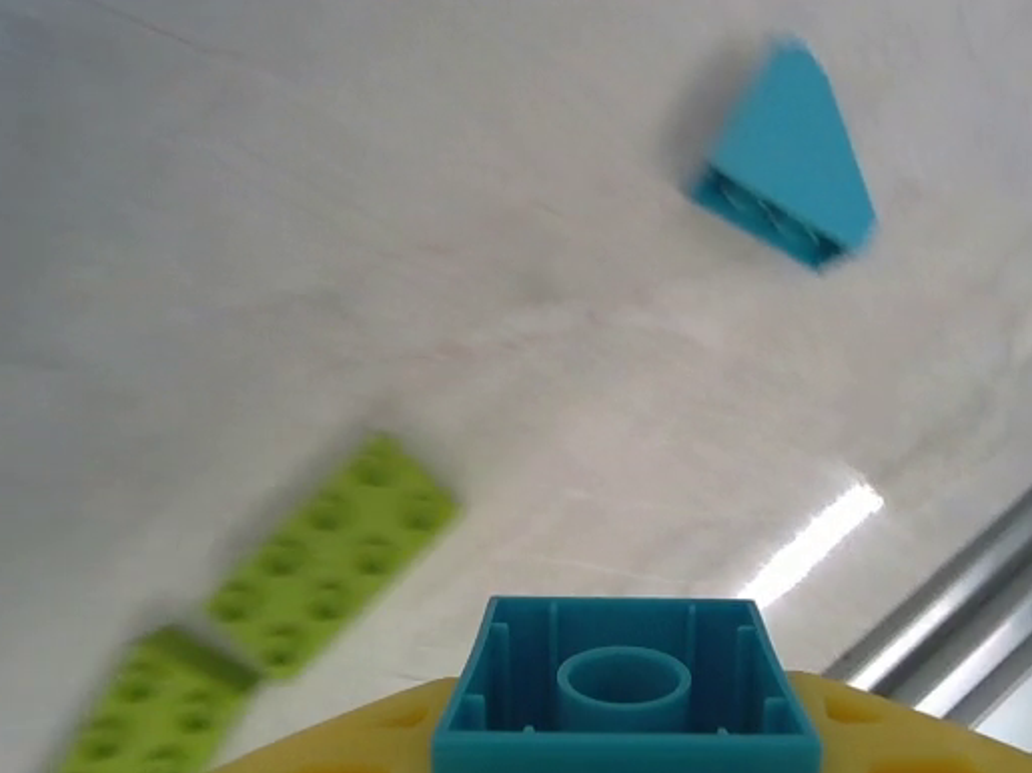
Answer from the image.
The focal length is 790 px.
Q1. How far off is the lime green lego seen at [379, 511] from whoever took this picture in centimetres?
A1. 20.2cm.

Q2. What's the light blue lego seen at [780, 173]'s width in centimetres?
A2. 4.1cm.

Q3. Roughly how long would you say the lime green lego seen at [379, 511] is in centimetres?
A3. 6.4cm.

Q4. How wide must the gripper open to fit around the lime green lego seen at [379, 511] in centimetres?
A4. 2.9cm.

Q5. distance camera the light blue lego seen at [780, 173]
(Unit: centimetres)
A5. 20.4cm.

